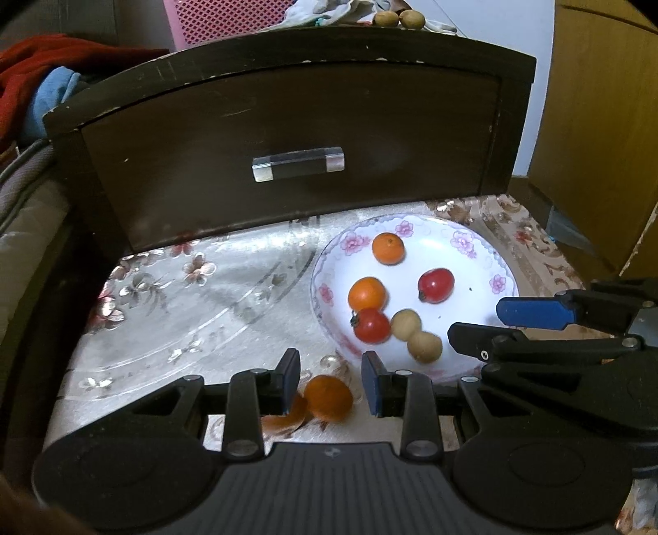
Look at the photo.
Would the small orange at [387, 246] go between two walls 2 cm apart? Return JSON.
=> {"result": false}
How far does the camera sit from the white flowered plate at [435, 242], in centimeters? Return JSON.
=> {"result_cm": 29.9}
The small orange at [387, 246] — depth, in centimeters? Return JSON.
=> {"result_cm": 28.2}
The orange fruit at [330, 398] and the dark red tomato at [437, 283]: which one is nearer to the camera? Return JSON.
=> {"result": "orange fruit"}
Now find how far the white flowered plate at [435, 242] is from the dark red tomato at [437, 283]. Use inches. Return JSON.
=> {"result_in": 2.7}
